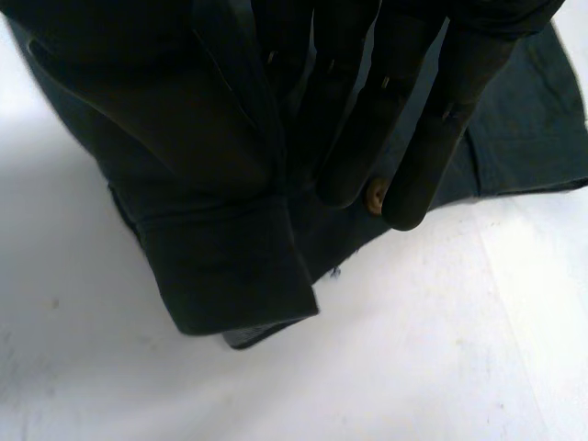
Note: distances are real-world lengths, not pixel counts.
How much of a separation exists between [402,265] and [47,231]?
165 millimetres

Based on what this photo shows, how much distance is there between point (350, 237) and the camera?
0.185 meters

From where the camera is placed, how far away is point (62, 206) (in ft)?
0.441

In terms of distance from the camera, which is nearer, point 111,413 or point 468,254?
point 111,413

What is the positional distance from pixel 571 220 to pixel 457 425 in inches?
7.68

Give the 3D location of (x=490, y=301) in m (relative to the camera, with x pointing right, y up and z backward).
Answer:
(0.122, -0.052, -0.220)

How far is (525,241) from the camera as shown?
0.249m

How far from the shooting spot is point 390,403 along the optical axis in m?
0.177

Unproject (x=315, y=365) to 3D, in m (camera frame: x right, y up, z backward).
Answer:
(0.011, -0.067, -0.164)

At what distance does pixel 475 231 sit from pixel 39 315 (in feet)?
0.752

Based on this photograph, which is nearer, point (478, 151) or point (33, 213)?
point (33, 213)

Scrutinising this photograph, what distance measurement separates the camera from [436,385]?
0.624 feet

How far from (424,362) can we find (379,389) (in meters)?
0.032

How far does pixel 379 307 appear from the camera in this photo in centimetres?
18.5

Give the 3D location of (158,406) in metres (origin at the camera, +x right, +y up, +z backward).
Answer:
(-0.050, -0.071, -0.135)

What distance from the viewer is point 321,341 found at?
16.8 centimetres

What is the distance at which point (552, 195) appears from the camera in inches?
10.93

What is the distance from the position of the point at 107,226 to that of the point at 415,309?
0.156 meters

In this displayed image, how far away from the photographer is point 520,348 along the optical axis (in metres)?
0.223

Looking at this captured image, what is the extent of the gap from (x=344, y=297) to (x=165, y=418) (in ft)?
0.304

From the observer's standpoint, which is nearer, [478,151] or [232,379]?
[232,379]
